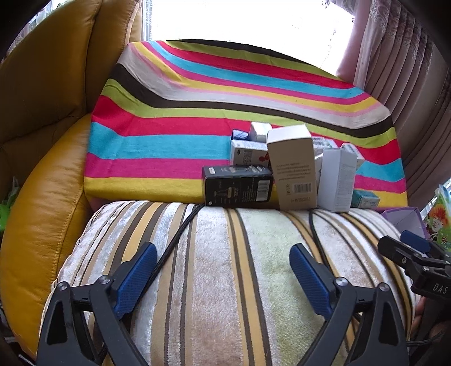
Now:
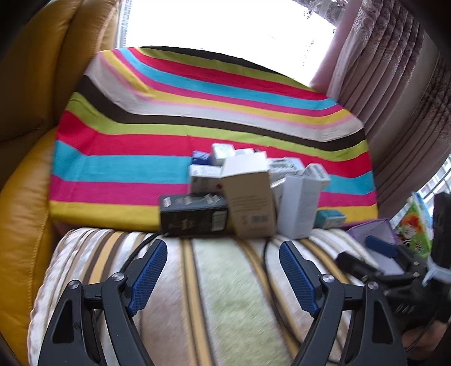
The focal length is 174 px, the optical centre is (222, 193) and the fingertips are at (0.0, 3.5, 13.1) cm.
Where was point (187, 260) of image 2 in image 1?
[234, 224]
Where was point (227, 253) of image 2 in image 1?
[273, 219]
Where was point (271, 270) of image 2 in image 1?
[318, 236]
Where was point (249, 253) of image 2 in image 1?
[295, 221]
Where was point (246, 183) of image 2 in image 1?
[291, 149]
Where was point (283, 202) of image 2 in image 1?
[323, 175]
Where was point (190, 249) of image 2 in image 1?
[236, 214]
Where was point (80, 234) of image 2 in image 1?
[115, 207]
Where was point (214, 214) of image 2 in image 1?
[258, 183]
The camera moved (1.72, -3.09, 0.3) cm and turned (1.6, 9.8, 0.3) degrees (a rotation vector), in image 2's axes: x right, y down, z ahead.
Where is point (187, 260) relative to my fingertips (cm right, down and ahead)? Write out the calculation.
Same point in image 1: (234, 224)
Lens distortion: too large to triangulate
Estimated depth ~ 15.1 cm
Right of the camera ~ -3.3 cm
Down from the camera ~ 6.2 cm
From the fingertips = (right, down, depth) - fingertips = (-3.3, 6.2, 15.1) - (0.0, 3.5, 13.1) = (-3.3, 2.7, 2.0) cm
Is that point where the fingertips would close? no
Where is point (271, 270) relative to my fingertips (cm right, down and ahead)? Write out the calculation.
Same point in image 1: (318, 236)
Lens distortion: too large to triangulate
Estimated depth ~ 14.7 cm
Right of the camera ~ 4.6 cm
Down from the camera ~ 7.3 cm
From the fingertips = (right, down, depth) - fingertips = (4.6, 7.3, 14.7) - (0.0, 3.5, 13.1) = (4.6, 3.8, 1.6) cm
Is that point where the fingertips would close? no
